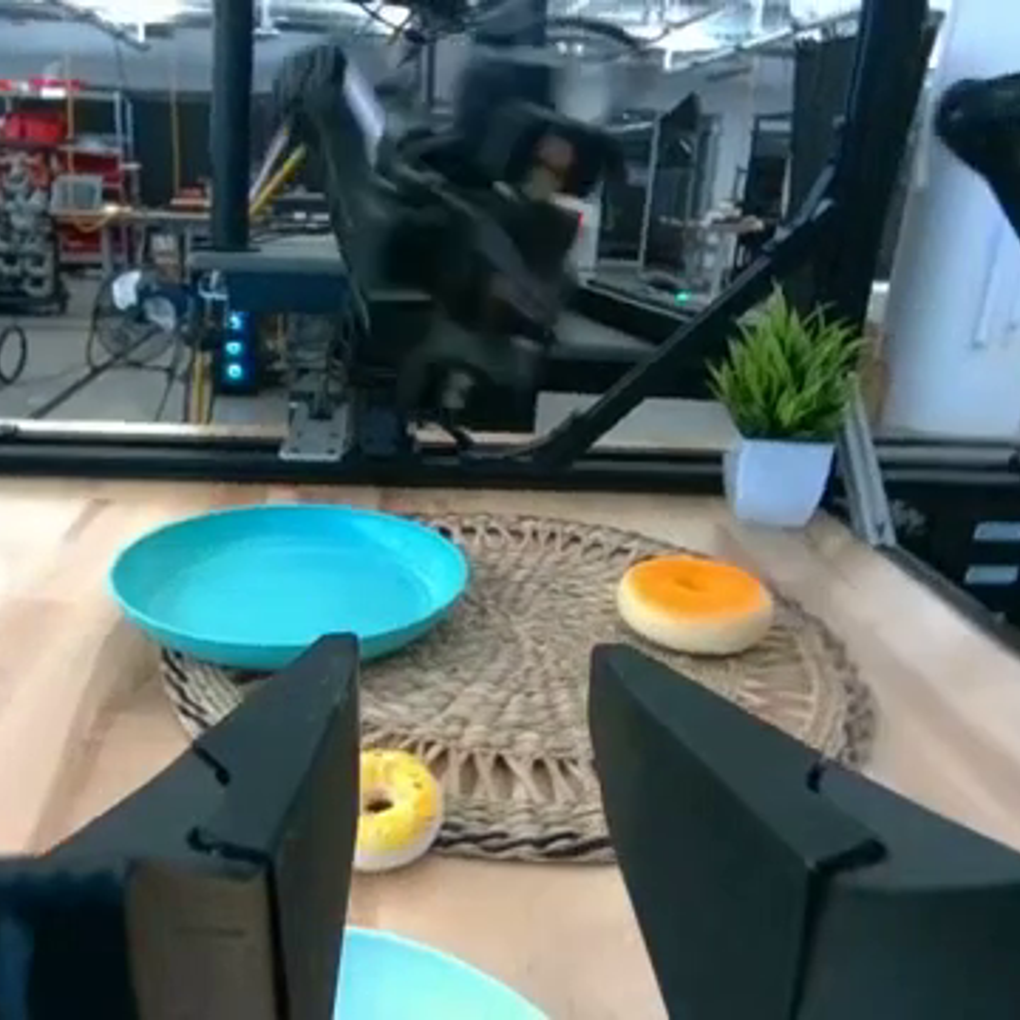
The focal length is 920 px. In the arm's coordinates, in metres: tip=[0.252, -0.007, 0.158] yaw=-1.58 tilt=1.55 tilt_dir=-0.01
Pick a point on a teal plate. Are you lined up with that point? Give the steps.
Teal plate: pixel (293, 579)
Where the gripper would land, going straight down: below the image
Gap right in the image ≈ -0.063 m
Gap up in the image ≈ 0.359 m
Image right, in the arm's axes = (cos(yaw), sin(yaw)) = (cos(-1.58), sin(-1.58)) = (-0.009, -1.000)
Image up, in the arm's axes = (-sin(yaw), cos(yaw)) = (1.000, -0.009)
Move = gap right * image right + gap up * image up = -0.063 * (-0.009, -1.000) + 0.359 * (1.000, -0.009) = (0.360, 0.060) m
Goal = tip + move = (0.252, -0.007) + (0.360, 0.060) = (0.612, 0.053) m
Length of the move = sqrt(0.360^2 + 0.060^2) = 0.365 m
Lined up (within 0.02 m)? 0.365 >= 0.02, so no
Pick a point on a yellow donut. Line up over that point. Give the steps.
Yellow donut: pixel (398, 808)
Where the gripper would land, going straight down: below the image
Gap right in the image ≈ -0.006 m
Gap up in the image ≈ 0.166 m
Image right, in the arm's axes = (cos(yaw), sin(yaw)) = (cos(-1.58), sin(-1.58)) = (-0.009, -1.000)
Image up, in the arm's axes = (-sin(yaw), cos(yaw)) = (1.000, -0.009)
Move = gap right * image right + gap up * image up = -0.006 * (-0.009, -1.000) + 0.166 * (1.000, -0.009) = (0.166, 0.005) m
Goal = tip + move = (0.252, -0.007) + (0.166, 0.005) = (0.418, -0.002) m
Length of the move = sqrt(0.166^2 + 0.005^2) = 0.166 m
Already lined up (within 0.02 m)? 0.166 >= 0.02, so no
